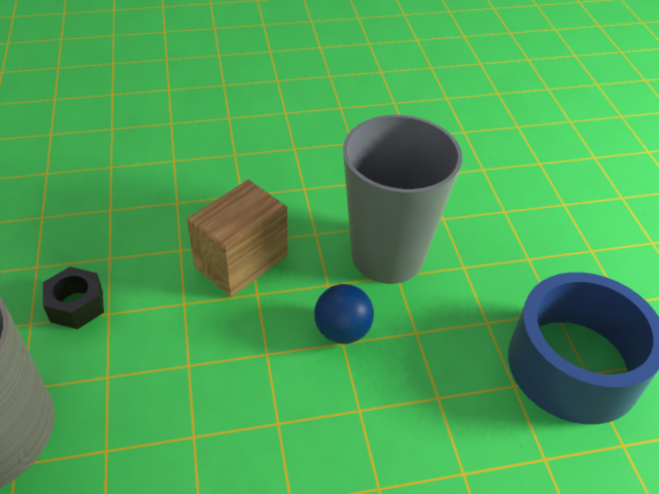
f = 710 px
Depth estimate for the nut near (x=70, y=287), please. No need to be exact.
Around 53 centimeters.

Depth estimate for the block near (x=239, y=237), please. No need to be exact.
Around 50 centimeters.

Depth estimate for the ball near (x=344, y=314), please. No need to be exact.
Around 48 centimeters.

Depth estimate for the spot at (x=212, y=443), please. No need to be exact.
Around 46 centimeters.

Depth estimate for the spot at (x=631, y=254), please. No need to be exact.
Around 58 centimeters.

